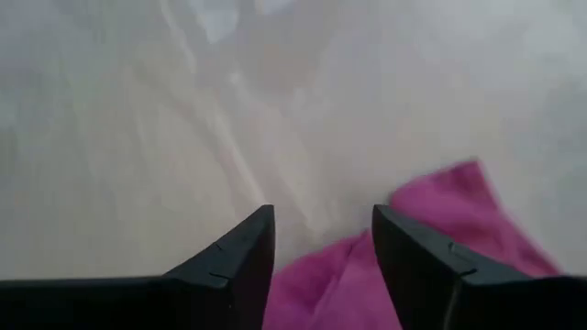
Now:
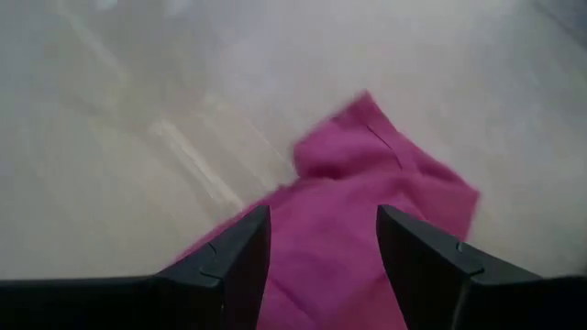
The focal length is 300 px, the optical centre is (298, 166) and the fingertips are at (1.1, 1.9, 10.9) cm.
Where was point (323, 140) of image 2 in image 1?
[417, 197]
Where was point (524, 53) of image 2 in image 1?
out of view
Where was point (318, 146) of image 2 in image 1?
[411, 202]
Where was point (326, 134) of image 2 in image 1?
[420, 191]
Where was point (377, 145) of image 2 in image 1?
[474, 216]
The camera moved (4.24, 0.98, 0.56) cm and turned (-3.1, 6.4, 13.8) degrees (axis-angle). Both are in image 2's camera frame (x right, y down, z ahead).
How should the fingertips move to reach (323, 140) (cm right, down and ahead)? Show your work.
Same point in image 1: (417, 197)
Lens distortion: small
With the camera's turn undone = (417, 197) rotated by (3.1, -6.4, -13.8) degrees = (382, 156)
Parallax in x = 382 - 323 = 59 px
Pixels from centre = 382 - 298 = 84 px
Depth = (focal length × move right - pixels from centre × move ahead) / parallax = (300 × 4.24 - 84 × 0.56) / 59 = (1272 - 47.04) / 59 = 1224.96 / 59 = 20.8 cm
Right of the camera = (x - centre x) × depth / focal length = (323 - 298) × 20.8 / 300 = 1.7 cm
Down from the camera = (y - centre y) × depth / focal length = (140 - 166) × 20.8 / 300 = -1.8 cm
Offset = (right, down, depth) - fingertips = (1.7, -1.8, 20.8) - (1.1, 1.9, 10.9) = (0.6, -3.7, 9.9) cm
Is that point where the fingertips would close? no
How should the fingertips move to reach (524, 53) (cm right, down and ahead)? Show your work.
Same point in image 1: out of view, so can't triangulate
Depth ≈ 20.3 cm
Right of the camera ≈ 15.5 cm
Down from the camera ≈ -7.8 cm
Offset = (right, down, depth) - fingertips = (15.5, -7.8, 20.3) - (1.1, 1.9, 10.9) = (14.4, -9.7, 9.4) cm
Is that point where the fingertips would close? no
